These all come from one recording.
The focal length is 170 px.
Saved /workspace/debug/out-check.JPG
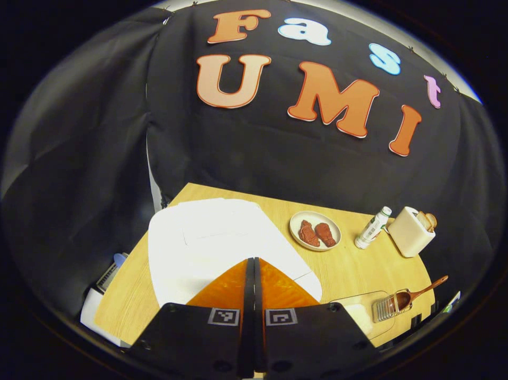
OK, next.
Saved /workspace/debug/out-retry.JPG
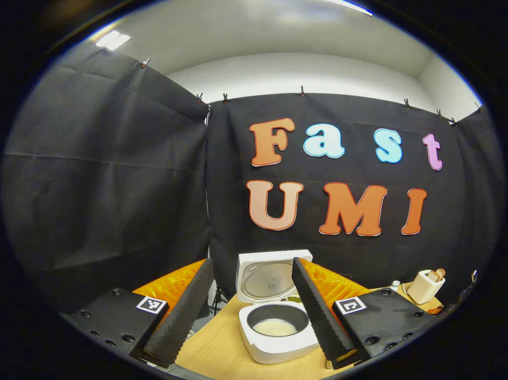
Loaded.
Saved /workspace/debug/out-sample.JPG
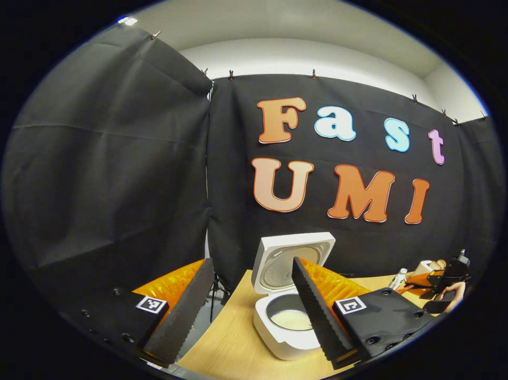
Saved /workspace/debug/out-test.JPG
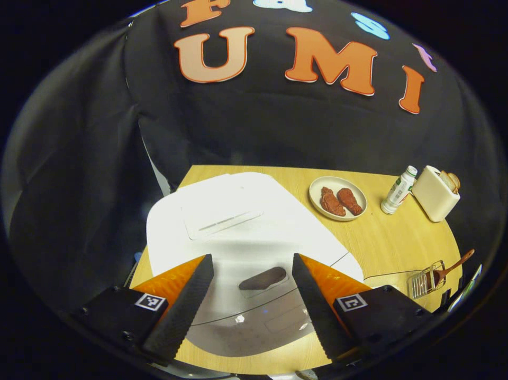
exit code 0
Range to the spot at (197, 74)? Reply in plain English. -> Roughly 45.9 centimetres.
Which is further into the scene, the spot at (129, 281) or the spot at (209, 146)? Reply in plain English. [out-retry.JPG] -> Looks like the spot at (209, 146).
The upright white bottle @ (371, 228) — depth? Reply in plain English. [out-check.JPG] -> Somewhere near 44.7 centimetres.
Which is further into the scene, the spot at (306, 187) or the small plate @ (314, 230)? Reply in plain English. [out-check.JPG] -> That would be the spot at (306, 187).
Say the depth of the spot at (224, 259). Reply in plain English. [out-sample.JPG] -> 101.8 centimetres, roughly.
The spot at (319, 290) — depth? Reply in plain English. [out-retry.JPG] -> 8.9 centimetres from the camera.
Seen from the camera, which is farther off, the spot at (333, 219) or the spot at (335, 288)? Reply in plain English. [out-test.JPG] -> The spot at (333, 219) is more distant.
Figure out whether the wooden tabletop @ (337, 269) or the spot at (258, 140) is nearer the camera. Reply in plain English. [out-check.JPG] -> The wooden tabletop @ (337, 269).
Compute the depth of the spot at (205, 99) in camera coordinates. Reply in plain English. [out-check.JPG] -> About 58.3 centimetres from the camera.
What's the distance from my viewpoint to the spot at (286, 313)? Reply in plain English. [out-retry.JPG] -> Depth: 44.5 centimetres.
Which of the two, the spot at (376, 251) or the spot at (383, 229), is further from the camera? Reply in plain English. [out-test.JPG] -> The spot at (383, 229), by depth.
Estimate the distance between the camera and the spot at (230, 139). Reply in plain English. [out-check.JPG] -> It's about 67.7 centimetres away.
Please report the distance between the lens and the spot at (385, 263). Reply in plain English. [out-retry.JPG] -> 66.9 centimetres or so.
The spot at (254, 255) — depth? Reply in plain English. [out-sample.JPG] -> 95.5 centimetres.
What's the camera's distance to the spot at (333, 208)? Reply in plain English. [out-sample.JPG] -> It's about 79.2 centimetres away.
